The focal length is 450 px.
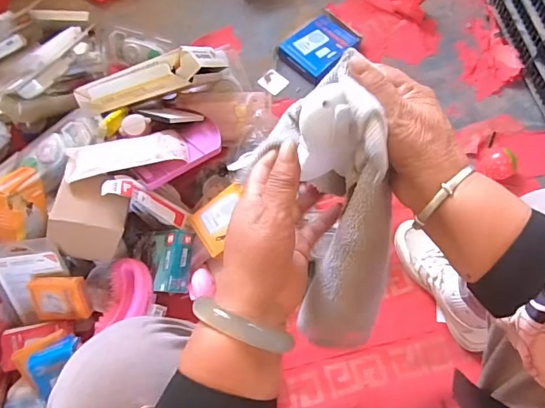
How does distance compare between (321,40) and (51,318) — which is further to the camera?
(321,40)

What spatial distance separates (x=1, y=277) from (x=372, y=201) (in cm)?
69.8

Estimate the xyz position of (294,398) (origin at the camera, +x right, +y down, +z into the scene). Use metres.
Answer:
(0.040, 0.324, 0.757)

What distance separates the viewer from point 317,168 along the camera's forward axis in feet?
1.153

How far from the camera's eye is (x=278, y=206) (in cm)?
31.0

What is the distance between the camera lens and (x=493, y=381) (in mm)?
403

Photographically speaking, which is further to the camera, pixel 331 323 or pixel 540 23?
pixel 540 23

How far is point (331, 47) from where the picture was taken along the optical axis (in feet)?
3.133

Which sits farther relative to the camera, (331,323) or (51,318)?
(51,318)

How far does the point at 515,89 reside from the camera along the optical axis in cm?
88.6

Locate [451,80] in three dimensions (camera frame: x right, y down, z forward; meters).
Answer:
(0.400, -0.275, 0.953)

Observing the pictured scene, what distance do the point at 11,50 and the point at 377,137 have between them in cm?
98.3

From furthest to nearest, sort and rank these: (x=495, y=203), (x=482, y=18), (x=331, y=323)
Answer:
(x=482, y=18)
(x=331, y=323)
(x=495, y=203)

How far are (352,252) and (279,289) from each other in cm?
7.0

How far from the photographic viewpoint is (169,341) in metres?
0.370

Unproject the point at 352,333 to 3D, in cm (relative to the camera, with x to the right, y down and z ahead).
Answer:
(7.1, 11.2, 38.5)

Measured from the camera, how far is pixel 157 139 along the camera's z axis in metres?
0.819

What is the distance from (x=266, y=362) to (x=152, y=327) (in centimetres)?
11.7

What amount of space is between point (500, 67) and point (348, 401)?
73.1 centimetres

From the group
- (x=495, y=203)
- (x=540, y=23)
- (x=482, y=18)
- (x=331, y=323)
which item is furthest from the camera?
(x=482, y=18)

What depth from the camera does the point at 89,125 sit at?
33.26 inches

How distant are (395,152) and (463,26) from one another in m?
0.834

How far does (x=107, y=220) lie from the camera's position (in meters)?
0.731
